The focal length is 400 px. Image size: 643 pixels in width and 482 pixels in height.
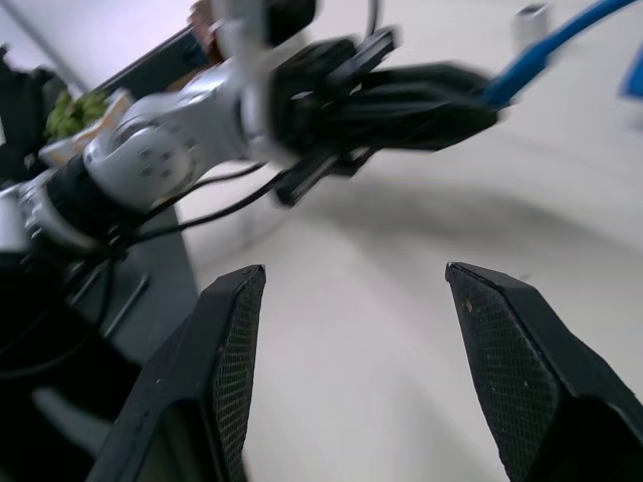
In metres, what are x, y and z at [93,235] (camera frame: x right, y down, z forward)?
(-0.149, -0.004, 0.263)

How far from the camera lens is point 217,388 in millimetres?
61

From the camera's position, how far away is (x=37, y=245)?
26.5 centimetres

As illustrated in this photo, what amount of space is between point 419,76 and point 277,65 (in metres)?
0.066

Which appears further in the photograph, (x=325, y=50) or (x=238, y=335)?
(x=325, y=50)

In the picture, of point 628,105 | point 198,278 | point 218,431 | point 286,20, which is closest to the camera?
point 218,431

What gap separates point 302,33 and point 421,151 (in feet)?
0.273

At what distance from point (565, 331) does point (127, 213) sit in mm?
256

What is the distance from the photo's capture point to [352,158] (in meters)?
0.210

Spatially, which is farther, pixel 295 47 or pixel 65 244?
pixel 65 244

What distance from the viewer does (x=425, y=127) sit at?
0.523 ft

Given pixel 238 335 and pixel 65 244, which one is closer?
pixel 238 335

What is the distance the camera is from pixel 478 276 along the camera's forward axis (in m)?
0.087

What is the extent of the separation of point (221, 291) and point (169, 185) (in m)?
0.190

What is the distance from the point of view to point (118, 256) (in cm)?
28.8

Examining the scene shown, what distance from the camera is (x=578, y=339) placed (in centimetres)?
6.5

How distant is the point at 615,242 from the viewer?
0.187 m

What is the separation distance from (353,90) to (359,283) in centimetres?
10.7

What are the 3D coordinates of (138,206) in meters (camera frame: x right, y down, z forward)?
(-0.115, -0.022, 0.254)

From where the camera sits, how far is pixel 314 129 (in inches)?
7.57

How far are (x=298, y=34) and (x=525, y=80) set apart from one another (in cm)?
10.5

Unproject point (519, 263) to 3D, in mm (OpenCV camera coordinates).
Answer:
(102, 11, 199)

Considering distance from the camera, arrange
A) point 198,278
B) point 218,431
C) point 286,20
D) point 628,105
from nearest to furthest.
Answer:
point 218,431
point 286,20
point 628,105
point 198,278
